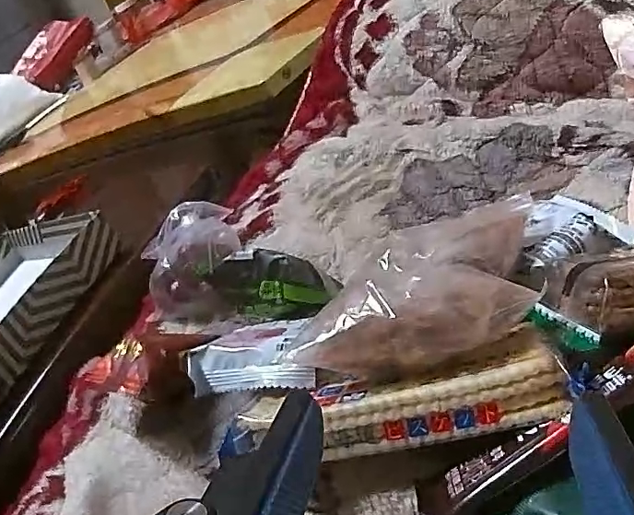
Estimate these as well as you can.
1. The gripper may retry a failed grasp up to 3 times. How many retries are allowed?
Up to 3 retries are allowed.
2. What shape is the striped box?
The striped box looks rectangular.
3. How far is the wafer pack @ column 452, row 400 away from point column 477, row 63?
0.328 meters.
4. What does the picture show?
A gripper is reaching toward a pile of packaged snacks and clear plastic bags on a red and cream patterned cloth, with a wooden table behind.
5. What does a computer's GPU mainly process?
Graphics and images
